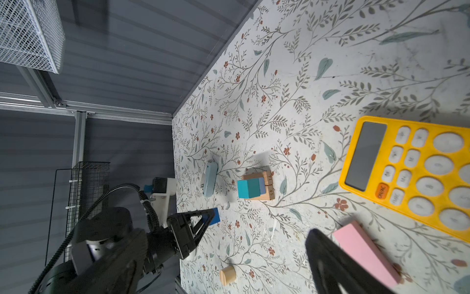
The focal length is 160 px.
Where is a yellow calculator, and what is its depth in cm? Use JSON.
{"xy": [407, 167], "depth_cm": 16.2}
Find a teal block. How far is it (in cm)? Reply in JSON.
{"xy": [248, 186], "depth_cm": 28.8}
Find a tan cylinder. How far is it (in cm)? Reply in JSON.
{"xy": [227, 274], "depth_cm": 39.4}
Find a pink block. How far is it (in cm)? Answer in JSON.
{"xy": [356, 243], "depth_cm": 19.4}
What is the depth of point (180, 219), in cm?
31.4
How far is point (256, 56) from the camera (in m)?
0.36
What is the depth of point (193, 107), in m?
0.63
